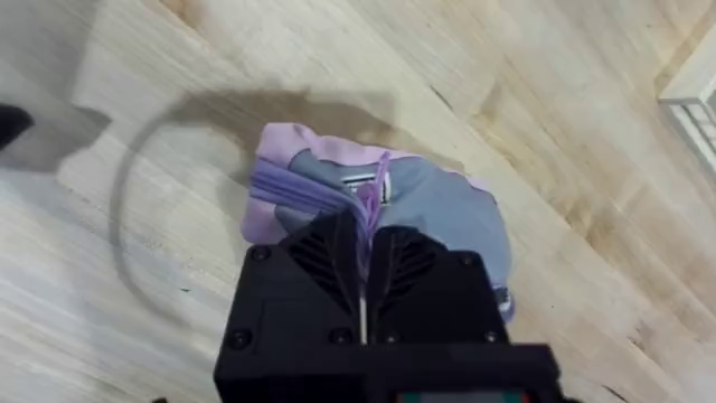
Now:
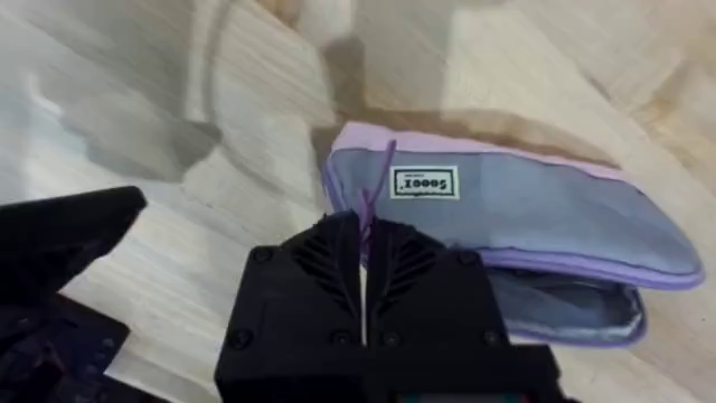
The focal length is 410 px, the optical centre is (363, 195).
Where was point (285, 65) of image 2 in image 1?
[183, 59]
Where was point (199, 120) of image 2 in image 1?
[85, 104]
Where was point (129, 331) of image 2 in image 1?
out of view
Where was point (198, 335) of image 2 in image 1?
[48, 376]
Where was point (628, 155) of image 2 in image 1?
[471, 155]
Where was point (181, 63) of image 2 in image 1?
[75, 47]
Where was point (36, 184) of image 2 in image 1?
out of view
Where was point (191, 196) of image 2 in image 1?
[66, 189]
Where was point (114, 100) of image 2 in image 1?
out of view
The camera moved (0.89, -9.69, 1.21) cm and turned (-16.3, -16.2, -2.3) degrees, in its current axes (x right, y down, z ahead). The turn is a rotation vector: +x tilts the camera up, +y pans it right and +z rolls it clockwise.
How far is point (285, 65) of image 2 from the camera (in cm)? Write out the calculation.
In image 1: (183, 59)
Lens distortion: small
Corrected for the turn = (183, 59) rotated by (16.3, 16.2, 2.3) degrees = (302, -76)
Shift in y = -76 − 65 = -141 px
Pixels from centre = -76 − 195 = -271 px
Depth = (focal length × move down − pixels from centre × move ahead) / shift = (410 × (-9.69) − (-271) × 1.21) / (-141) = (-3972.9 − (-327.91)) / (-141) = -3644.99 / (-141) = 25.9 cm
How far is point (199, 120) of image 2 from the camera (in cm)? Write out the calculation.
In image 1: (85, 104)
Lens distortion: small
Corrected for the turn = (85, 104) rotated by (16.3, 16.2, 2.3) degrees = (217, -17)
Shift in y = -17 − 120 = -137 px
Pixels from centre = -17 − 195 = -212 px
Depth = (focal length × move down − pixels from centre × move ahead) / shift = (410 × (-9.69) − (-212) × 1.21) / (-137) = (-3972.9 − (-256.52)) / (-137) = -3716.38 / (-137) = 27.1 cm
